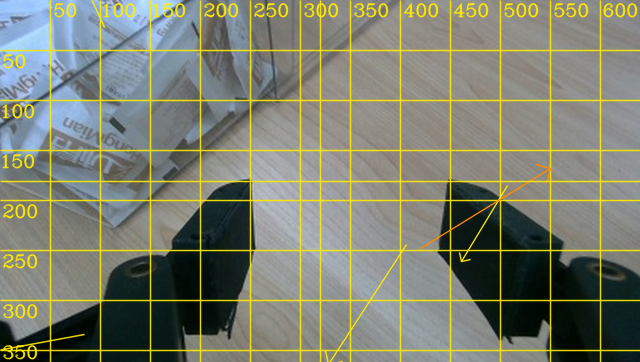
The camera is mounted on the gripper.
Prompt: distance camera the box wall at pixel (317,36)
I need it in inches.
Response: about 10.4 in

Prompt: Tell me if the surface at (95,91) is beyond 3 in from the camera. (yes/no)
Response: yes

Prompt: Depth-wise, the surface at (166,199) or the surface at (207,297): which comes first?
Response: the surface at (207,297)

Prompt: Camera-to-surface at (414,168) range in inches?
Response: about 8.8 in

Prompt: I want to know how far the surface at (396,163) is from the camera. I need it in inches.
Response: about 8.8 in

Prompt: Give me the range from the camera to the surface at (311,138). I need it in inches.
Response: about 9.1 in

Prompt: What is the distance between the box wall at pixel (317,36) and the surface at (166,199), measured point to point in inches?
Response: about 6.7 in

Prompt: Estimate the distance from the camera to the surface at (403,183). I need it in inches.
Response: about 8.6 in

